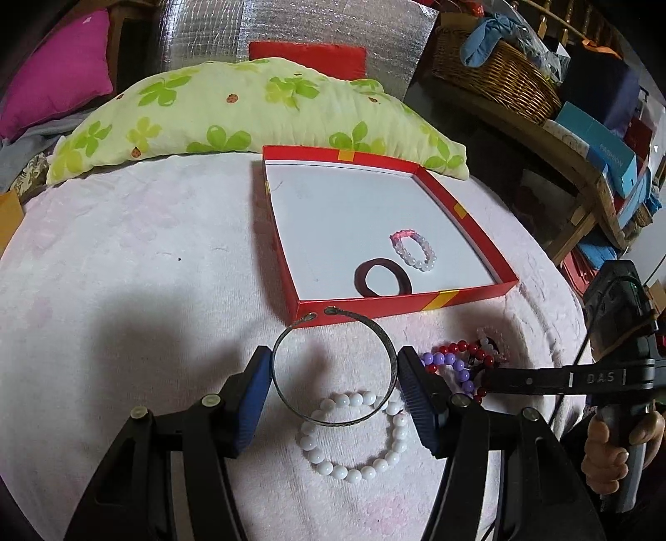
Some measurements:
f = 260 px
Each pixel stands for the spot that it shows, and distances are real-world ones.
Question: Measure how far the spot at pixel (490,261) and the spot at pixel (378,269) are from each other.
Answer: 17.3 cm.

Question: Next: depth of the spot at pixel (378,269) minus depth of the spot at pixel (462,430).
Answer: 16.8 cm.

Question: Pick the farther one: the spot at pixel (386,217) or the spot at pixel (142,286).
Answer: The spot at pixel (386,217).

